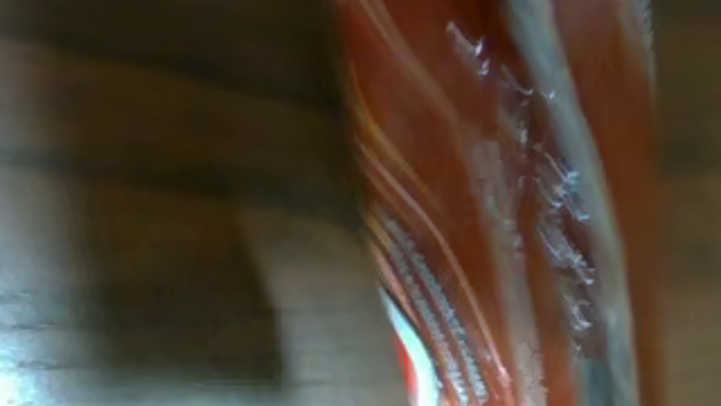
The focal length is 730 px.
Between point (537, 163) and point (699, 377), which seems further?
point (699, 377)

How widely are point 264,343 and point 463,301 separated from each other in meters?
0.030

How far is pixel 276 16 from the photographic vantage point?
0.102 meters

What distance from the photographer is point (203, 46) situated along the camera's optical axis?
101 mm

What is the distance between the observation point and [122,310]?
10.5cm

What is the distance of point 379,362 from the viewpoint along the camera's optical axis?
11.6 centimetres

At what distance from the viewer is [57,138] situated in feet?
0.325

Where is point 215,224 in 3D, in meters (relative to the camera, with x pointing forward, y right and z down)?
(0.106, -0.019, 0.003)

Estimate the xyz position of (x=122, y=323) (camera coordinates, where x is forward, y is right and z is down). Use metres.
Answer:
(0.106, -0.032, 0.017)

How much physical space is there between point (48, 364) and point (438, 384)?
0.173 ft

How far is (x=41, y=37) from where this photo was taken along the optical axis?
97mm

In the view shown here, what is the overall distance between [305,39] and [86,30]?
0.086 feet

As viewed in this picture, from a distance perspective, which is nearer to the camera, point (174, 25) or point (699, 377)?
point (174, 25)

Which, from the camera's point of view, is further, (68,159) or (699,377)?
(699,377)

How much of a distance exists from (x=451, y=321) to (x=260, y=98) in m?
0.040

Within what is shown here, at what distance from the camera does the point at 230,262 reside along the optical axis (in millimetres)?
107

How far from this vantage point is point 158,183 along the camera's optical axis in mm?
103

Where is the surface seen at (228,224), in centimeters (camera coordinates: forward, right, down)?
(10.6, -1.8, 0.3)

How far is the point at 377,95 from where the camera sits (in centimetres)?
9.8

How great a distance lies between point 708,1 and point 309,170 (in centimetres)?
7.1
